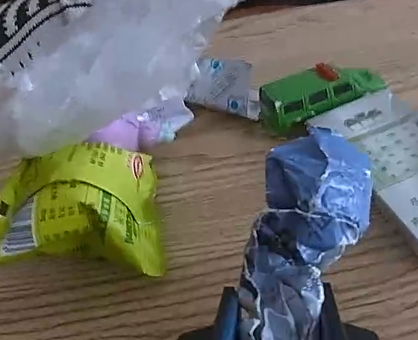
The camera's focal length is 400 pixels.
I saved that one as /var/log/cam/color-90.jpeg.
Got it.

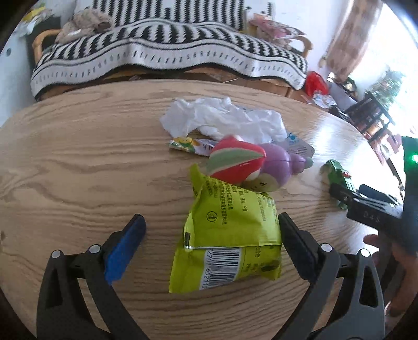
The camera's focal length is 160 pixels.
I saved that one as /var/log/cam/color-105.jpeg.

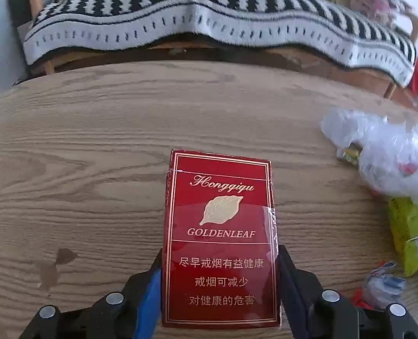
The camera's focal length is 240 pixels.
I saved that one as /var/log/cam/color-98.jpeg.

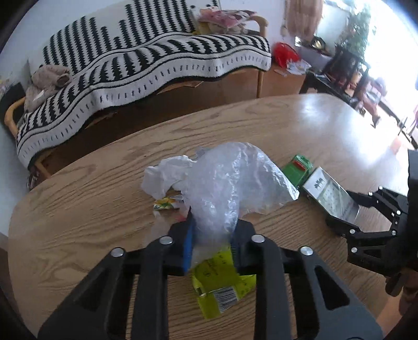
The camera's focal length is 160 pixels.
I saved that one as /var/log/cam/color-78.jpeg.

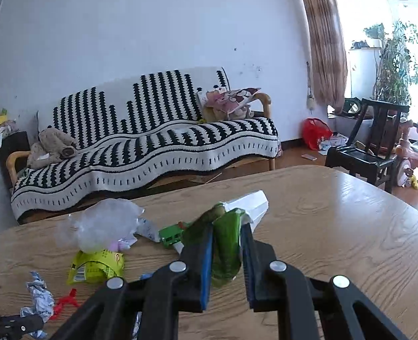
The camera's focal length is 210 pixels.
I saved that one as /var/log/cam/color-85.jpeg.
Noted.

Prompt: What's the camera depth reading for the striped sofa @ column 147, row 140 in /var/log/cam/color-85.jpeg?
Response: 41.7 in

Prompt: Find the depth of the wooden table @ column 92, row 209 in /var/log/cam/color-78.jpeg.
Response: 7.6 in

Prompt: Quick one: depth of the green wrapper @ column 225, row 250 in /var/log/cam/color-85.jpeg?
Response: 4.2 in

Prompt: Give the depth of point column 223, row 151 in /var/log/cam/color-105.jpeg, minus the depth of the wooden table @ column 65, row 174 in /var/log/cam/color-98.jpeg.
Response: -3.7 in

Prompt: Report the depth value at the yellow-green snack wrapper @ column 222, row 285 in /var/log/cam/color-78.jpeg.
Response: 4.2 in

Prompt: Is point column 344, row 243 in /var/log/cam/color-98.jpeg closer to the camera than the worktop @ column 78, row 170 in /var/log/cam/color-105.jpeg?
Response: no

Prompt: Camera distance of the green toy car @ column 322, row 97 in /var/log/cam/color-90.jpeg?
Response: 8.5 in

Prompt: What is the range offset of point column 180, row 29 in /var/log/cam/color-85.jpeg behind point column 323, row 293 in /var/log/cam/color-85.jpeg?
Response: 57.4 in

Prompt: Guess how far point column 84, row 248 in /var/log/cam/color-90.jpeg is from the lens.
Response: 7.2 in

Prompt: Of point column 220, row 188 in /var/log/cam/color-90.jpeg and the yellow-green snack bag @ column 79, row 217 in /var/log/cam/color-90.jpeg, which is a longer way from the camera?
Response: point column 220, row 188 in /var/log/cam/color-90.jpeg

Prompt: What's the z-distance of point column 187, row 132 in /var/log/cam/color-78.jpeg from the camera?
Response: 10.8 in

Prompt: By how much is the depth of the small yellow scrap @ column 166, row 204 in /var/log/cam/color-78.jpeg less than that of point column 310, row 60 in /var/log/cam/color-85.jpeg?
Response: 72.2 in

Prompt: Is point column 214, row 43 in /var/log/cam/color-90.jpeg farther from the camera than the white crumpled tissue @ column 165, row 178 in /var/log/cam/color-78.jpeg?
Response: yes

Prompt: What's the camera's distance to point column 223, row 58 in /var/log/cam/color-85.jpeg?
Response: 67.8 in

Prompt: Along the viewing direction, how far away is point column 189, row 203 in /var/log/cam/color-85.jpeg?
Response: 17.7 in

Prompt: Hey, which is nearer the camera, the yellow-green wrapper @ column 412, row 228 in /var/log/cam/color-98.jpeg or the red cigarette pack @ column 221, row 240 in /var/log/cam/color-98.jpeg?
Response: the red cigarette pack

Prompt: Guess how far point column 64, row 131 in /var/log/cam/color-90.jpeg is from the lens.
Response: 6.2 in

